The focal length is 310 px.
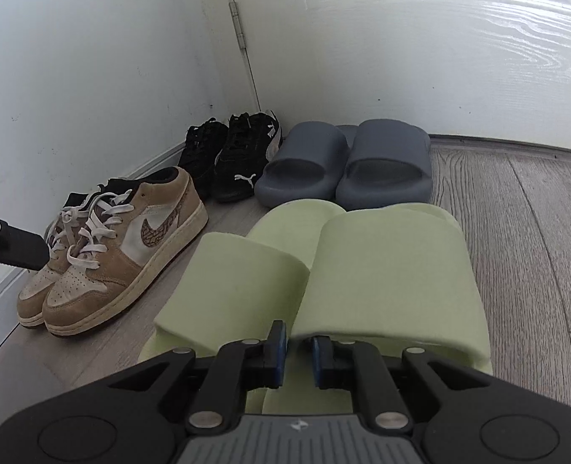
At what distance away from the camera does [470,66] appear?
39.7 centimetres

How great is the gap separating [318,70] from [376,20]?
139mm

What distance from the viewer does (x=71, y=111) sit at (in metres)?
0.41

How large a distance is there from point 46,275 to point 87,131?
29.8cm

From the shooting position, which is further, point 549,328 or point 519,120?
point 519,120

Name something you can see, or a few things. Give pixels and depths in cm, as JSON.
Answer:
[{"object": "white door", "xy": [446, 52], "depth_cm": 40.1}]

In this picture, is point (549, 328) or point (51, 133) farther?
point (51, 133)

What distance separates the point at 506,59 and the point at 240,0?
1.620 feet

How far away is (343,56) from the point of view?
0.47m

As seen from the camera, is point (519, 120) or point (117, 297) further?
point (519, 120)

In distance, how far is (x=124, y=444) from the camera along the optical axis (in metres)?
0.04

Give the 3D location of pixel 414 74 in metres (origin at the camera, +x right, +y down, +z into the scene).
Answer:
(0.210, -0.266, 0.444)

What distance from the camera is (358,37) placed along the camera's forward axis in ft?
1.45

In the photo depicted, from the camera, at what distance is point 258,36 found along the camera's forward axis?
0.51 m

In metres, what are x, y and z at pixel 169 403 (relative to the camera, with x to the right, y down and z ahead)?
(-0.028, 0.040, 0.062)

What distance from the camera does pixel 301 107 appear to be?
1.837 feet

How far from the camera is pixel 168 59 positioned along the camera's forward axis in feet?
1.94

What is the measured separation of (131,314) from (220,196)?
227 millimetres
